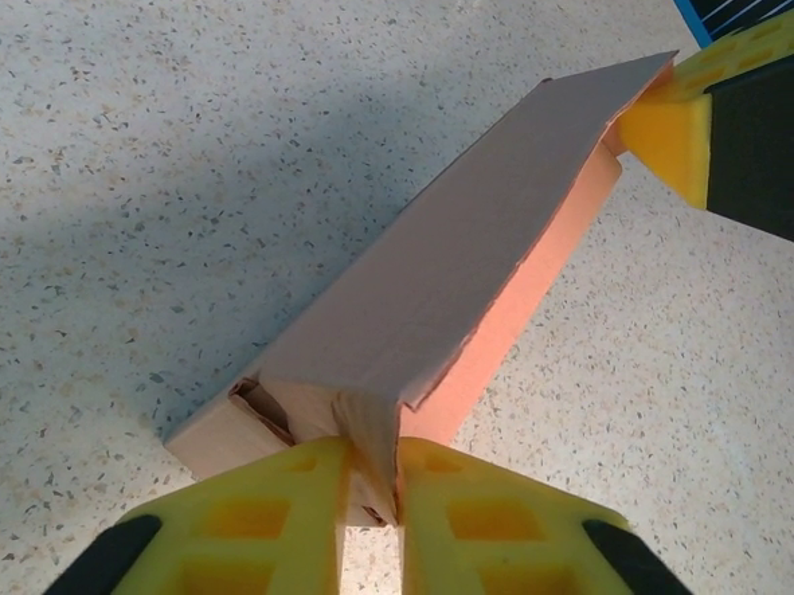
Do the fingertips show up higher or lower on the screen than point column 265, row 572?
higher
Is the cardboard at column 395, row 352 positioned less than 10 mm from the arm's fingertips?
nope
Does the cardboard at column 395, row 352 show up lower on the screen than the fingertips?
nope
